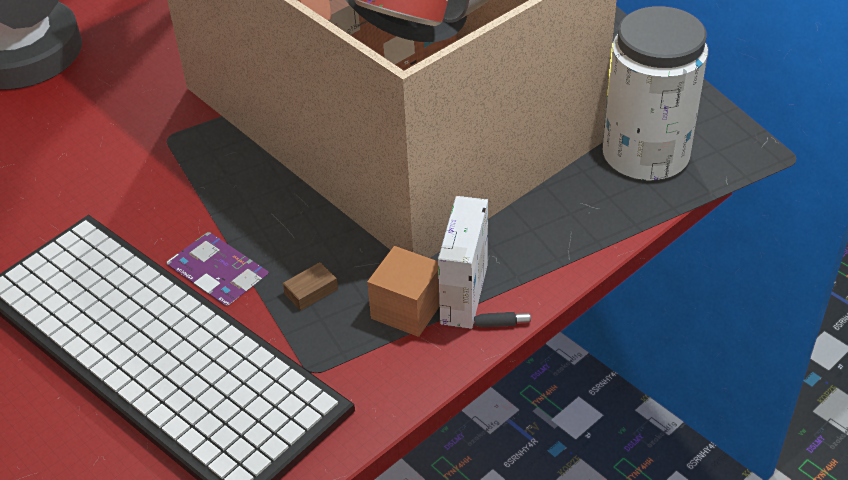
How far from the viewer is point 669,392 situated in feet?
6.454

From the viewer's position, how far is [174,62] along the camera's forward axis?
133.2 cm

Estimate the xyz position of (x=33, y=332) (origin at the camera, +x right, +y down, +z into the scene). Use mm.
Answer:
(-345, 82, 1033)

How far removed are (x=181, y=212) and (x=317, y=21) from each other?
0.889ft

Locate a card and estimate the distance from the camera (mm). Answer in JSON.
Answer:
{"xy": [217, 268], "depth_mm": 1097}

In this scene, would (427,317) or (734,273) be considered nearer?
(427,317)

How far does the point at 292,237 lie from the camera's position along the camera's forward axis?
1.124 metres

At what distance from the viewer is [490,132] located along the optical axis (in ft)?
3.471

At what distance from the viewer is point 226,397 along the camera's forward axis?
97.5 cm

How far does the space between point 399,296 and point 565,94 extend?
0.869 feet

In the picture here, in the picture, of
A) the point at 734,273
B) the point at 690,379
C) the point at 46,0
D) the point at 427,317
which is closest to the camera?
the point at 427,317

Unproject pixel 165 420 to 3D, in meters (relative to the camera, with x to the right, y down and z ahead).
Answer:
(-0.211, 0.148, 0.957)

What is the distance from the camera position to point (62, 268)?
1084 mm

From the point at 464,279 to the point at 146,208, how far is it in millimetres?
359

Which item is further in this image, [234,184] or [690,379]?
[690,379]

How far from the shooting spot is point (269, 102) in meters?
1.149

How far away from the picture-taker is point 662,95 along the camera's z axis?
1.081 metres

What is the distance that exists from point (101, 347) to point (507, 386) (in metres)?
1.128

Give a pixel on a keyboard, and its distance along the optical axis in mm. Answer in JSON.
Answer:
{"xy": [168, 357], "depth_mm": 1004}
